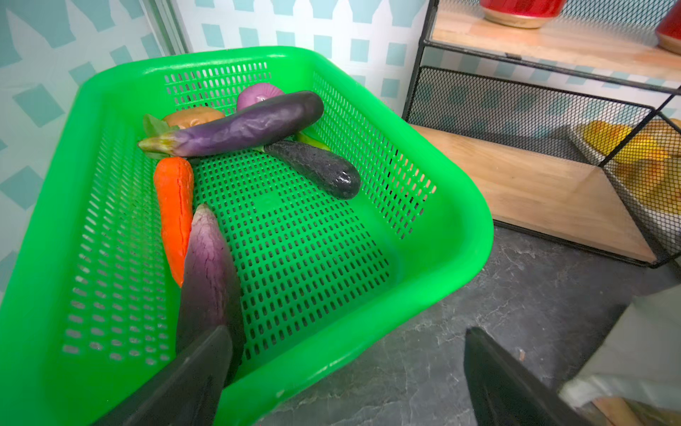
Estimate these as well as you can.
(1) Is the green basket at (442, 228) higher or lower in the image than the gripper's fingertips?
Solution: higher
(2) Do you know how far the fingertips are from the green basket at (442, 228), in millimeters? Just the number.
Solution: 124
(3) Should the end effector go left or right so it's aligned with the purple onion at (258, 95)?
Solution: left
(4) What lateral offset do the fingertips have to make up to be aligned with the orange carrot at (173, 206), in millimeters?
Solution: left: 166
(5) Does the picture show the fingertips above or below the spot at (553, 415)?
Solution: above
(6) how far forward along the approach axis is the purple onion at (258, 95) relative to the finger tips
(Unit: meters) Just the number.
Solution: 0.278
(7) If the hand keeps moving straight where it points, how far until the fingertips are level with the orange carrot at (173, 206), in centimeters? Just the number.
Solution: 15.0
